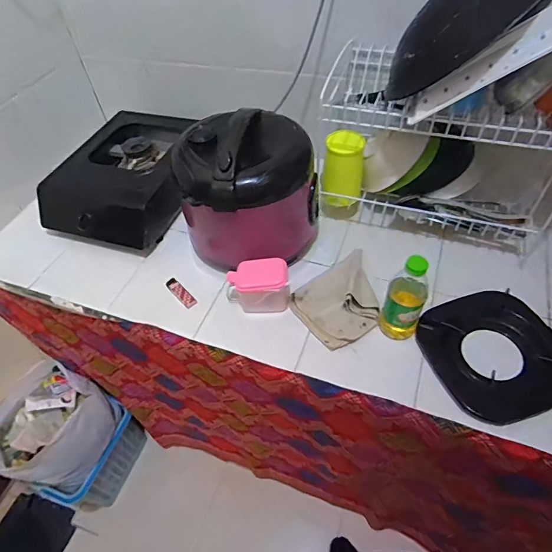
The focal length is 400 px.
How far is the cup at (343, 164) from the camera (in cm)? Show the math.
Edges: (346, 129), (339, 207)
Actual size ≈ 16.3 cm
Size in the image = √((346 - 339)² + (207 - 129)²) = 78 px
Distance = focal length × actual size / size in the image = 400 × 16.3 / 78 = 83.6 cm
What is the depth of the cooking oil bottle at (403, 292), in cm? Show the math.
Edges: (420, 255), (392, 339)
Actual size ≈ 14.4 cm
Size in the image = √((420 - 392)² + (339 - 255)²) = 89 px
Distance = focal length × actual size / size in the image = 400 × 14.4 / 89 = 64.7 cm
